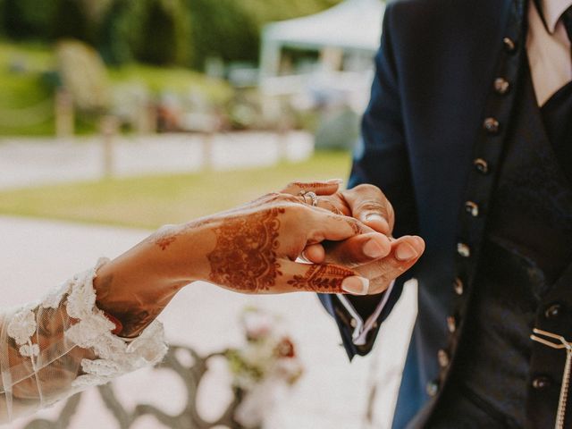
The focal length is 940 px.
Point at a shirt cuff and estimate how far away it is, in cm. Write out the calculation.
Position in the image: (358, 319)
Edges: (351, 339), (393, 281)
Size in pixels = √((393 - 351)² + (339 - 281)²) = 72 px
Actual size ≈ 6.5 cm
Depth = focal length · actual size / size in pixels = 940 · 6.5 / 72 = 84.9 cm
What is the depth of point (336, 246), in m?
0.66
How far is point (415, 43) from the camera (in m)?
0.91
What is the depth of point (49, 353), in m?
0.70
